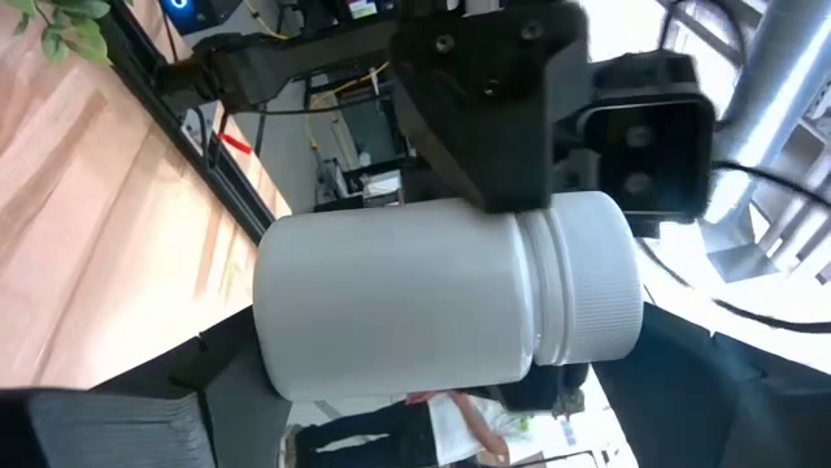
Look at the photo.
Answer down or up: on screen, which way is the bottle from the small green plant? down
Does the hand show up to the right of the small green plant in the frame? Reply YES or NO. YES
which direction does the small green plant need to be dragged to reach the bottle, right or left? right
